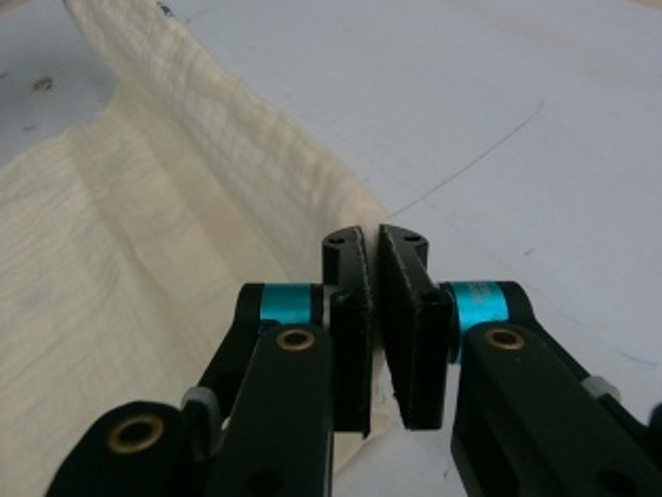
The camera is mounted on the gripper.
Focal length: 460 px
The actual distance between the surface at x=237, y=22 and the surface at x=635, y=49 is close to 275 mm.
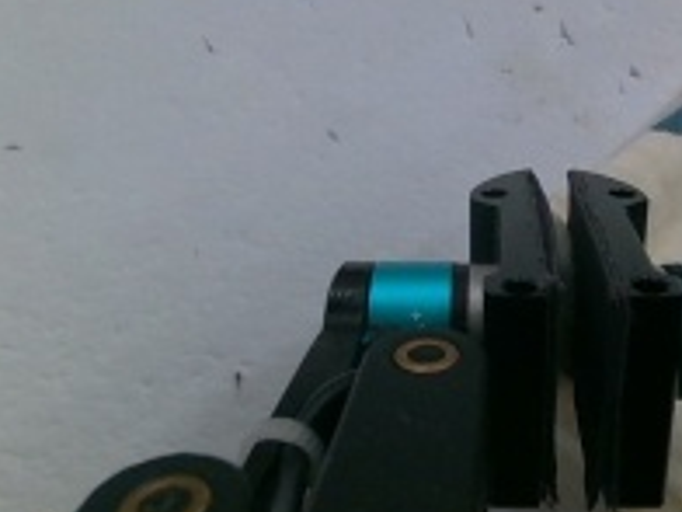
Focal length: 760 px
The actual distance between the surface at x=123, y=95 and the surface at x=589, y=384 is close to 104 mm.
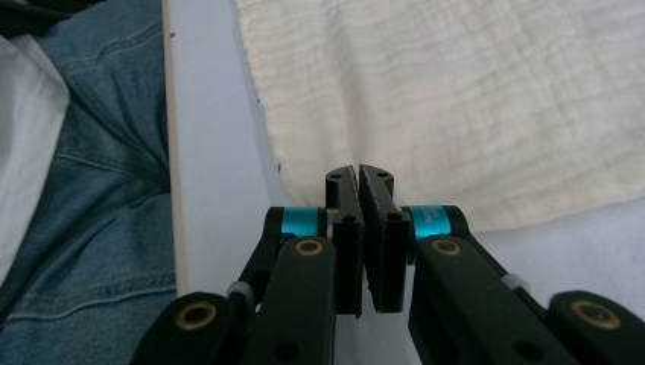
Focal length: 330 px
The actual distance between the surface at x=376, y=15 and the surface at x=204, y=234 is close to 125 mm.
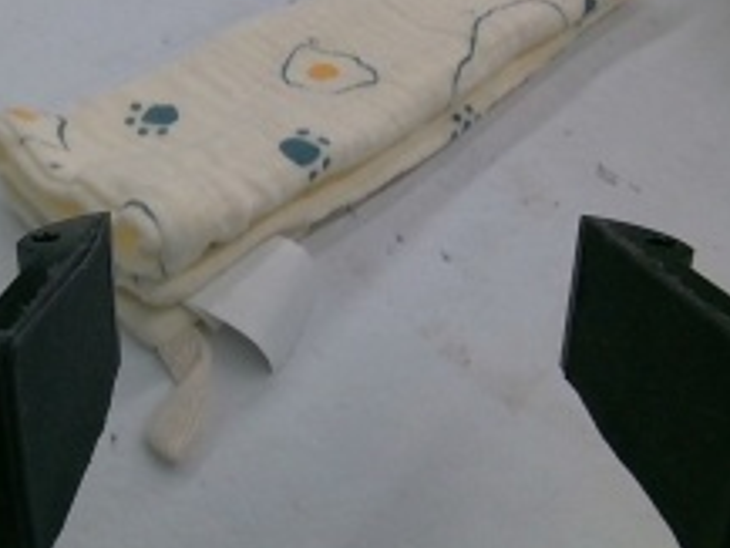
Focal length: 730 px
The actual distance between the surface at x=284, y=237 and the surface at x=462, y=462 is close to 70 mm.
